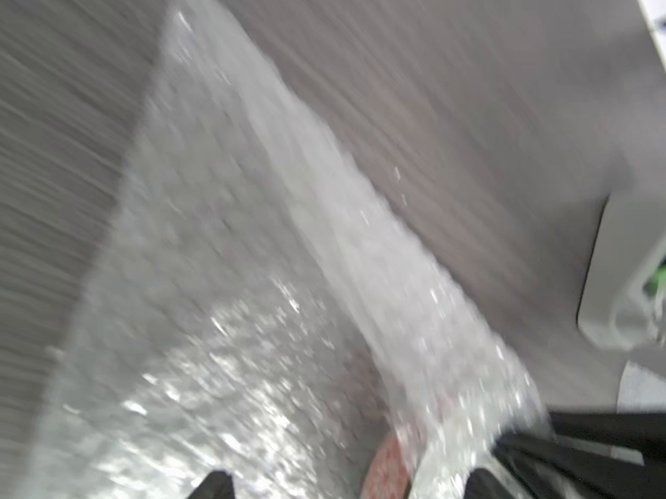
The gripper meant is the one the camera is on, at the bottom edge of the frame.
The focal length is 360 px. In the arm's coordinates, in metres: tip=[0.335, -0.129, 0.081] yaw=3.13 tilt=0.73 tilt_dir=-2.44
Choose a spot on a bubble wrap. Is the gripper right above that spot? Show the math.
Bubble wrap: pixel (263, 272)
Spot straight below the gripper: (256, 421)
Error right in the picture ≈ 0.002 m
Error up in the picture ≈ 0.057 m
Picture right, in the arm's axes = (cos(yaw), sin(yaw)) = (cos(3.13), sin(3.13)) = (-1.000, 0.012)
Picture up, in the arm's axes = (-sin(yaw), cos(yaw)) = (-0.012, -1.000)
Move = error right × picture right + error up × picture up = 0.002 × (-1.000, 0.012) + 0.057 × (-0.012, -1.000) = (-0.003, -0.057) m
Target = tip + move = (0.335, -0.129) + (-0.003, -0.057) = (0.332, -0.186) m
Distance to move = √((-0.003)² + (-0.057)²) = 0.057 m
Lined up (within 0.02 m)? 0.057 ≥ 0.02, so no
